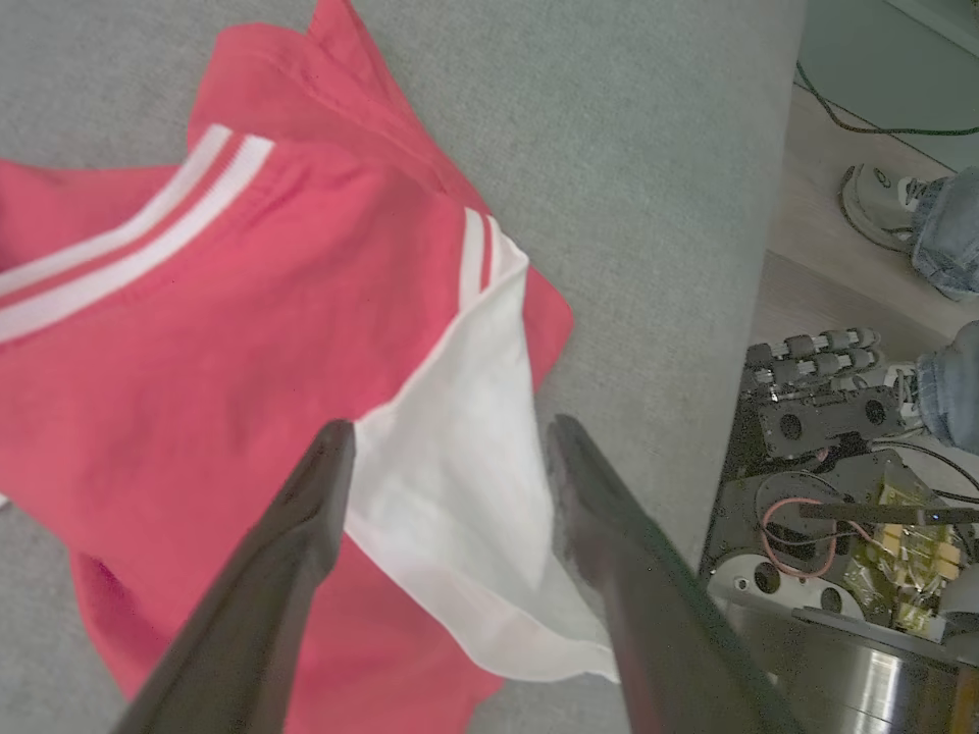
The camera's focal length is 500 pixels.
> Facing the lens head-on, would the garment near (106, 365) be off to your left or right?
Right
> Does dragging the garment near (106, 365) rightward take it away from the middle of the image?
No
